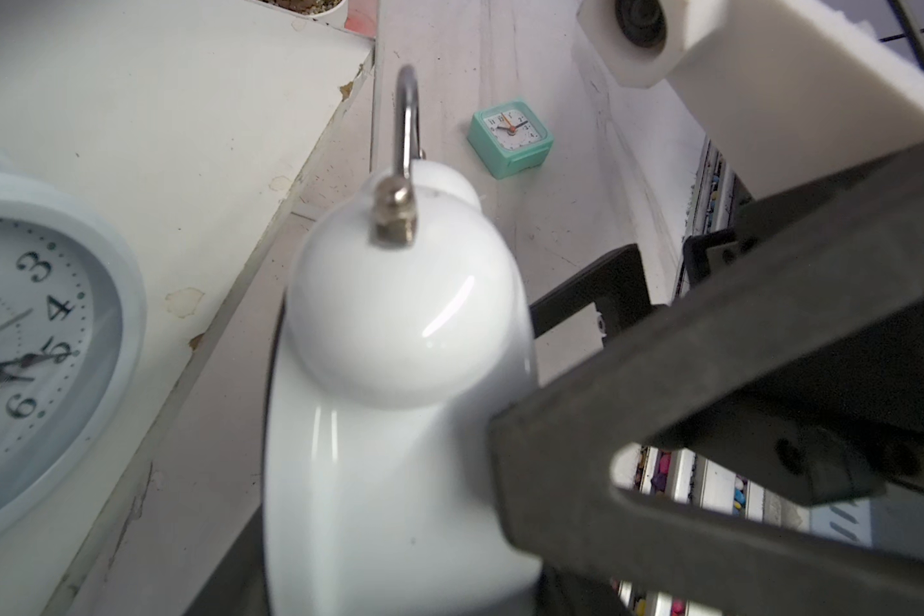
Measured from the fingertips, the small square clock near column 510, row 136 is 37.4cm away.
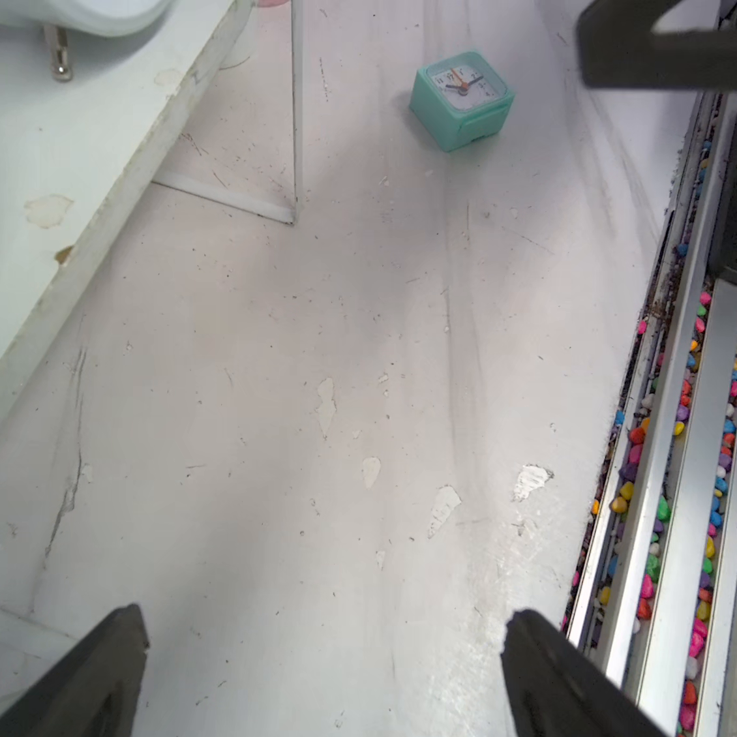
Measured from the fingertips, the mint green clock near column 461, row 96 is 38.4cm away.
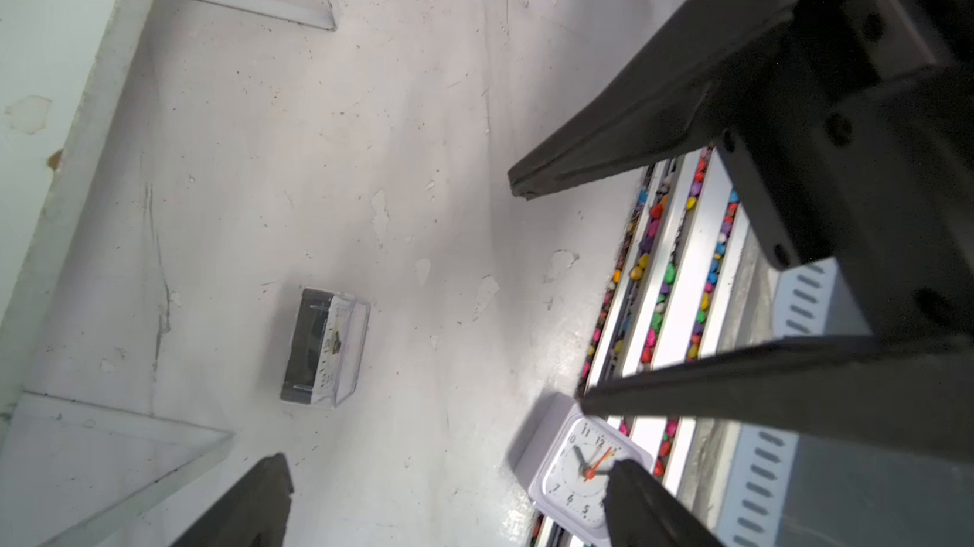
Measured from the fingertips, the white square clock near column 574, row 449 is 18.1cm away.
